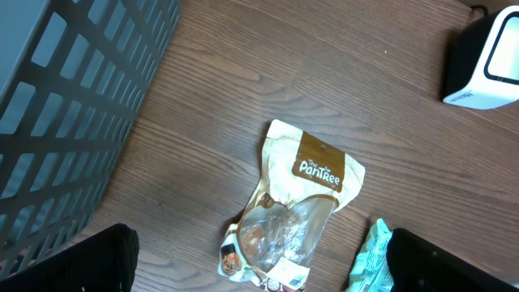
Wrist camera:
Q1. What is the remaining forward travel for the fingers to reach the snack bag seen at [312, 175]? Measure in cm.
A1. 21.1 centimeters in the pointing direction.

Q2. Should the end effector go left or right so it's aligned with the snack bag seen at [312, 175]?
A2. Right!

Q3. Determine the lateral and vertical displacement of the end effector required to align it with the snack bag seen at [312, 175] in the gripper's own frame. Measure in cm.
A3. Move the gripper 6.6 centimeters to the right and 10.6 centimeters down.

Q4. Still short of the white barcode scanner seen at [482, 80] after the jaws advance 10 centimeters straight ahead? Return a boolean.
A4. true

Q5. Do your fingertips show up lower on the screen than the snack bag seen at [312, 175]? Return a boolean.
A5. True.

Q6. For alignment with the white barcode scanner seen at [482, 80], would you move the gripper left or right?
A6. From what I can see, right.

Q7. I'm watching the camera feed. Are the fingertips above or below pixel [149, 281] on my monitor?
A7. In the camera image, the fingertips are above pixel [149, 281].

